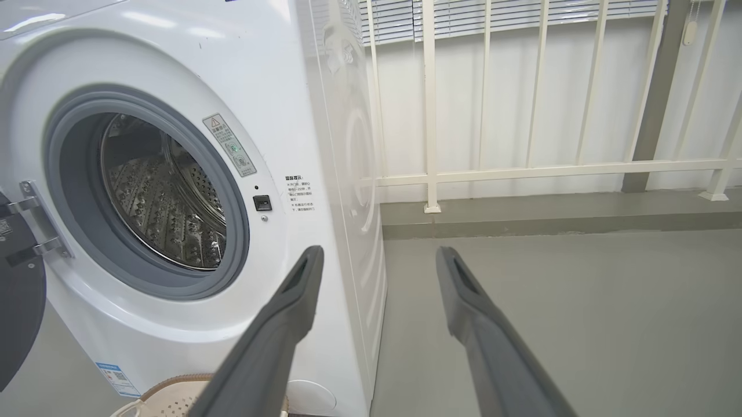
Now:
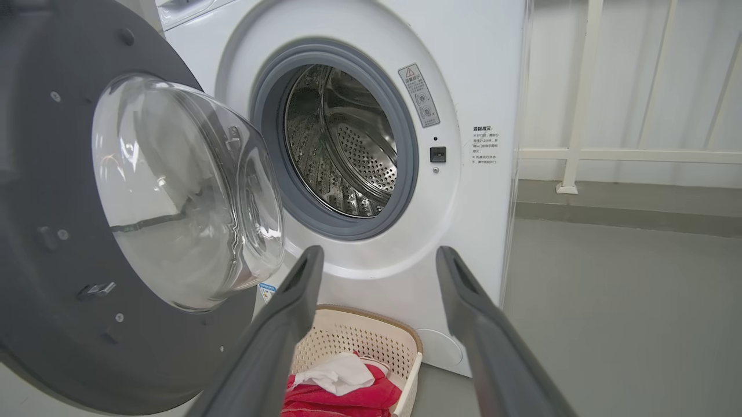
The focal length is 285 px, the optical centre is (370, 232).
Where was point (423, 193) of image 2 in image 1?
[258, 241]
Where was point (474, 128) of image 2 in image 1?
[286, 178]
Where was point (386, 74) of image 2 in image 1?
[192, 124]
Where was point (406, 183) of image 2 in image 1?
[238, 233]
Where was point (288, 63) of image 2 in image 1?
[80, 111]
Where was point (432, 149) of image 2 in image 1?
[256, 198]
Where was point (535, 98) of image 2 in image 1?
[396, 131]
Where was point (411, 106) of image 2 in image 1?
[224, 156]
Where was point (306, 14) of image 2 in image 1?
[90, 60]
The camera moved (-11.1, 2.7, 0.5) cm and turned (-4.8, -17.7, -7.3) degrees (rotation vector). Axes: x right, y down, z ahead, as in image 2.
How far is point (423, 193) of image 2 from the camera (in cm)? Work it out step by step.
Same point in image 1: (258, 241)
Lens distortion: small
Corrected for the turn = (258, 241) rotated by (4.8, 17.7, 7.3) degrees = (352, 209)
Parallax in x = 352 - 423 = -71 px
Pixels from centre = 352 - 370 = -18 px
Depth = (focal length * move right - pixels from centre * move ahead) / parallax = (285 * (-11.1) - (-18) * 0.5) / (-71) = (-3163.5 - (-9)) / (-71) = -3154.5 / (-71) = 44.4 cm
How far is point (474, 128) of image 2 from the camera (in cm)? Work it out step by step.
Same point in image 1: (286, 178)
Lens distortion: small
Corrected for the turn = (286, 178) rotated by (4.8, 17.7, 7.3) degrees = (384, 151)
Parallax in x = 384 - 474 = -90 px
Pixels from centre = 384 - 370 = 14 px
Depth = (focal length * move right - pixels from centre * move ahead) / parallax = (285 * (-11.1) - 14 * 0.5) / (-90) = (-3163.5 - 7) / (-90) = -3170.5 / (-90) = 35.2 cm
